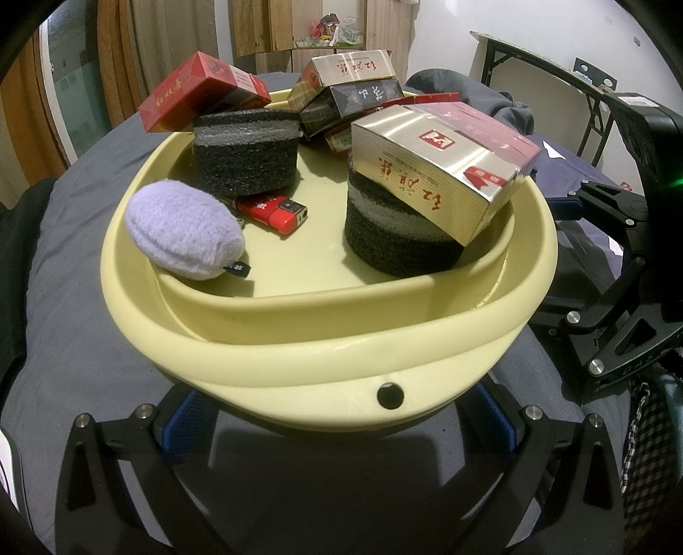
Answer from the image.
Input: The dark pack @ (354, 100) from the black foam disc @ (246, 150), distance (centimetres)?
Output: 7.1 centimeters
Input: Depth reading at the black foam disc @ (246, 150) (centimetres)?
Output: 11.5 centimeters
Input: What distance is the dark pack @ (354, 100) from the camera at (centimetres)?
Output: 12.8 centimeters
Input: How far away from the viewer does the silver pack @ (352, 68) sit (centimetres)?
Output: 11.9 centimeters
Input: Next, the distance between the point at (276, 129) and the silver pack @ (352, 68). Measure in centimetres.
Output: 6.4 centimeters
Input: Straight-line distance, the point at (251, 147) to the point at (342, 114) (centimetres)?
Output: 5.6 centimeters
